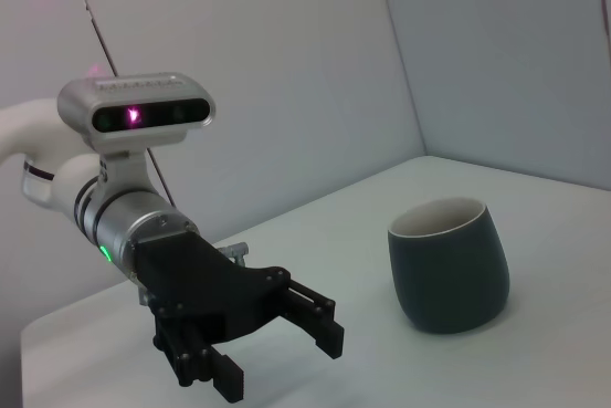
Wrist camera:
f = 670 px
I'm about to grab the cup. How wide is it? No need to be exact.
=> 0.09 meters
